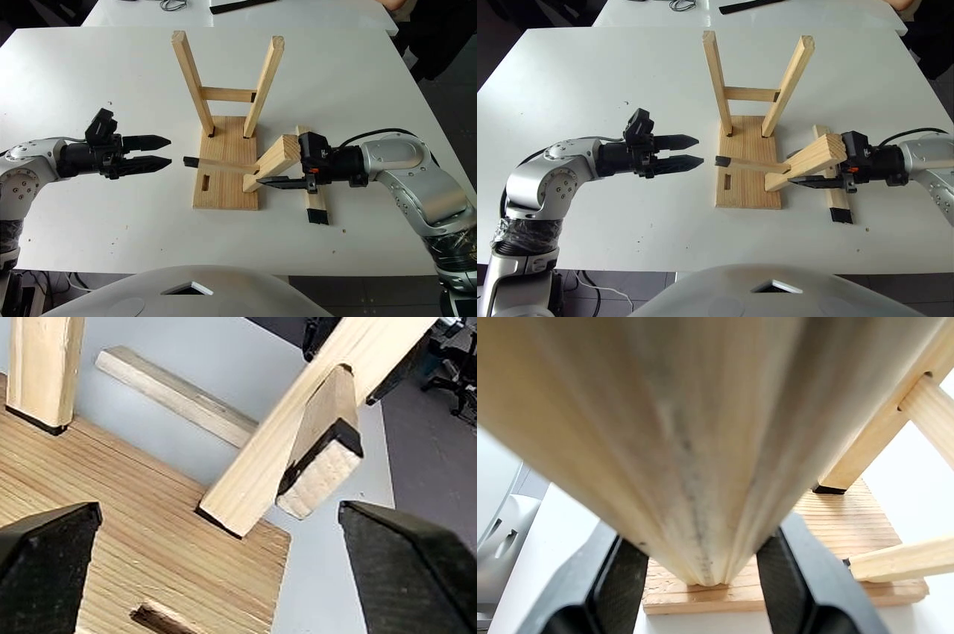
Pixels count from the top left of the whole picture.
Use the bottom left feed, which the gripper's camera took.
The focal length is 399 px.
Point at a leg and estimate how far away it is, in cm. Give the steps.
Position in the image: (353, 356)
Endpoints: (336, 328), (387, 372)
Apparent size = √((387 - 336)² + (372 - 328)²) = 67 px
Physical size ≈ 3.2 cm
Distance from the camera = focal length · physical size / apparent size = 399 · 3.2 / 67 = 19.1 cm
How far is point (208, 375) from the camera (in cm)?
44.0
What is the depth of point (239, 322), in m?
0.600
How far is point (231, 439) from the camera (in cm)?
37.5
